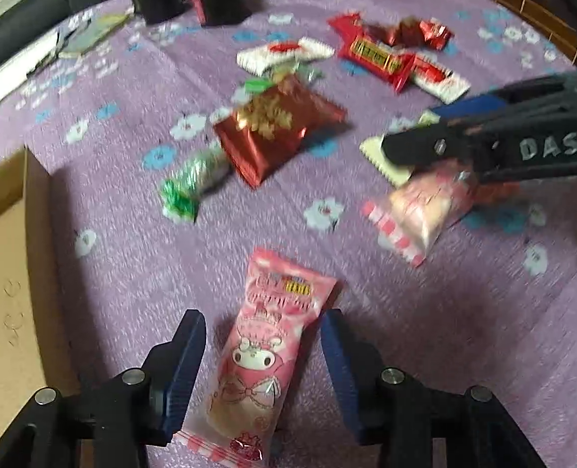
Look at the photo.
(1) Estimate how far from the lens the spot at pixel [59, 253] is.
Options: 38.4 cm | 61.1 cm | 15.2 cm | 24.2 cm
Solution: 15.2 cm
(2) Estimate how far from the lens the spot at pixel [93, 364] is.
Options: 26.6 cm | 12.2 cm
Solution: 12.2 cm
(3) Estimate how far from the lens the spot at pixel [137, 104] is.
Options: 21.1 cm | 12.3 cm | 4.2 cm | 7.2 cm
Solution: 21.1 cm
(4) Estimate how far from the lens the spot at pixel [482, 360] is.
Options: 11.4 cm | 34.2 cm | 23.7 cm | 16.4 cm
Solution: 11.4 cm
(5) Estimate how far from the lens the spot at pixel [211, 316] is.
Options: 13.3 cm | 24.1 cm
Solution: 13.3 cm
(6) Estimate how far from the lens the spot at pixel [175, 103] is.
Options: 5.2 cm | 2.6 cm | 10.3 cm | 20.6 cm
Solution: 20.6 cm
